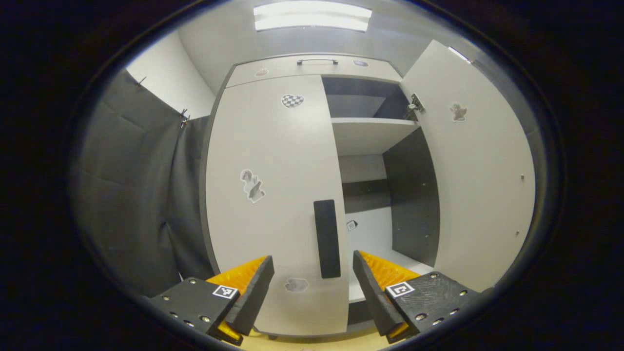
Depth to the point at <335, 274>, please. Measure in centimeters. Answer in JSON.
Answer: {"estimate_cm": 22.2}
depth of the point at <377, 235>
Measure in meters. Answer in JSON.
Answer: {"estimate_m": 0.527}
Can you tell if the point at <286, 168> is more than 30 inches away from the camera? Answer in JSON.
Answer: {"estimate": false}
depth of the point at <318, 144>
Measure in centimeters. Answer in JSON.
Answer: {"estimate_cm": 32.7}
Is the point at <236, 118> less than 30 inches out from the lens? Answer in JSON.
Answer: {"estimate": true}
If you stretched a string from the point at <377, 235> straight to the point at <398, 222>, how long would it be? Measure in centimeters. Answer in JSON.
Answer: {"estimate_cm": 9.9}
